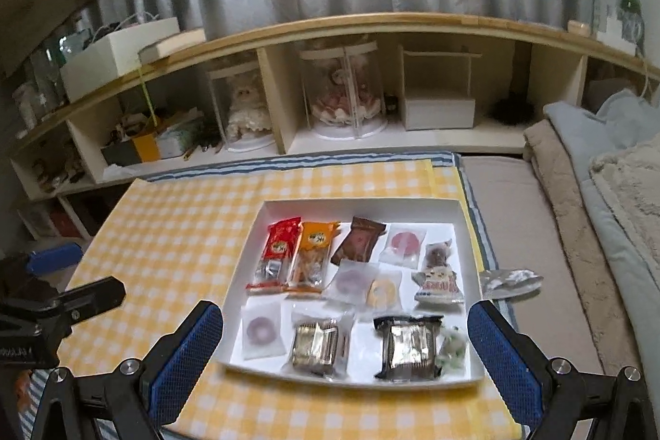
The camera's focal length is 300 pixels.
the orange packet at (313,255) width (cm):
4.5
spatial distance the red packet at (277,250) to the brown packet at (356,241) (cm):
11.4
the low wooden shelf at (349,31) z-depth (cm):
45.2
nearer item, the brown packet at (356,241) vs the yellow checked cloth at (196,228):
brown packet
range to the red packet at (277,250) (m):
0.414
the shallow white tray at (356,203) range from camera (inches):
17.6
